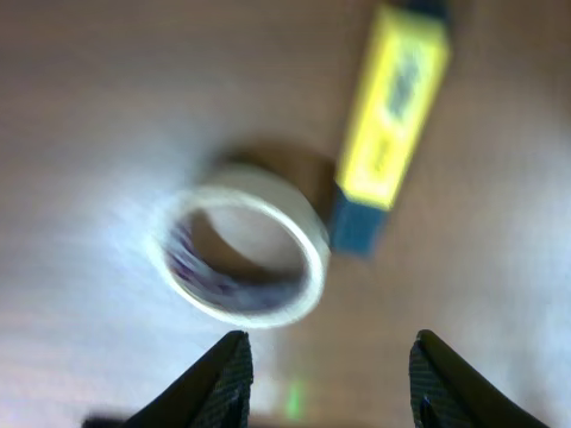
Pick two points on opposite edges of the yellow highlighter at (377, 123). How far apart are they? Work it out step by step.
Actual size ≈ 3.1 cm
Edge pixels: (352, 117), (418, 134)
Size in pixels = √((418 − 352)² + (134 − 117)²) = 68 px
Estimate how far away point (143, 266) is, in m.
0.25
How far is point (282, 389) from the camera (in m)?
0.31
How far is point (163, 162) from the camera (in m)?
0.21
